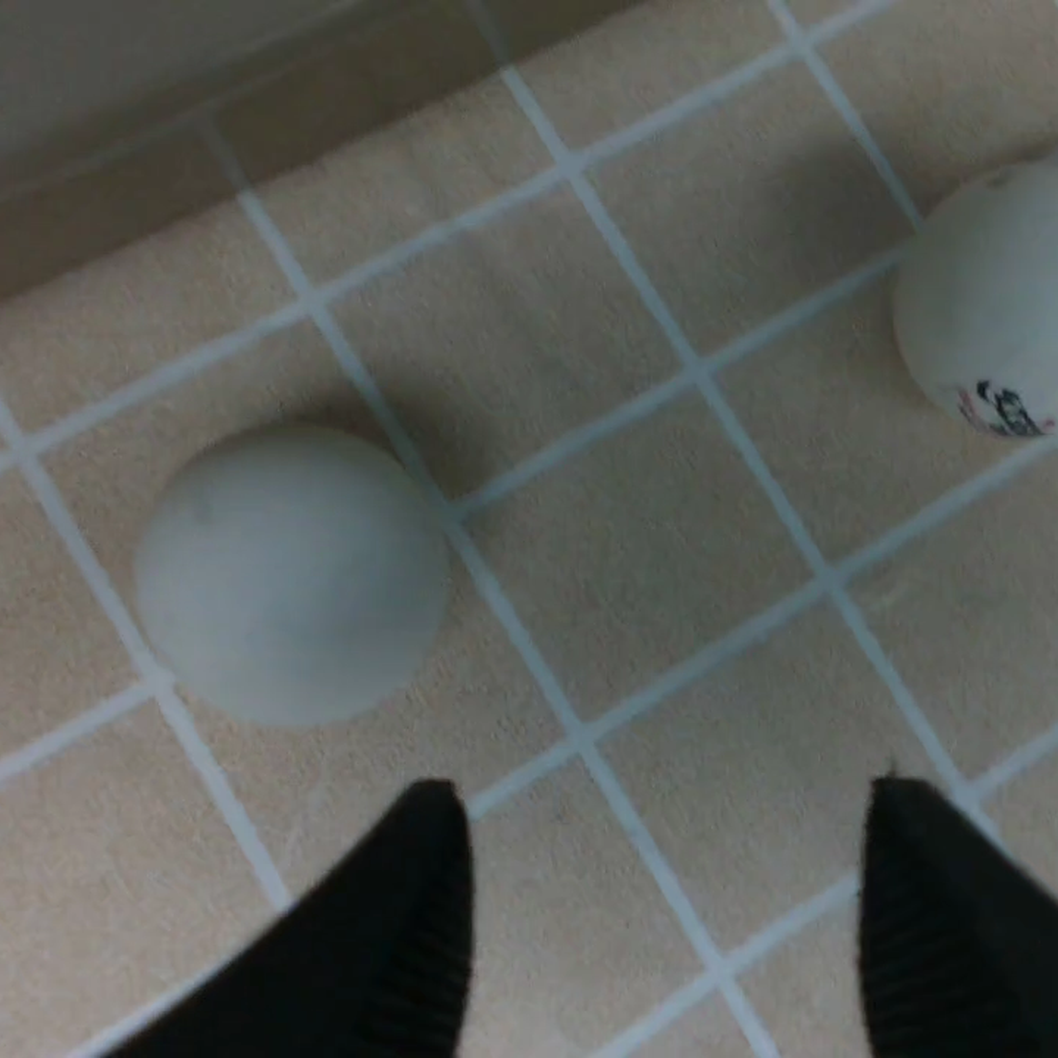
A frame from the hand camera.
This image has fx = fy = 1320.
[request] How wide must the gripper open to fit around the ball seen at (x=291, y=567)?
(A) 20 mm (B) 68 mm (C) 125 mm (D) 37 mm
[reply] (D) 37 mm
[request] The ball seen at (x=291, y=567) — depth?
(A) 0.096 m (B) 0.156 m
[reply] (B) 0.156 m
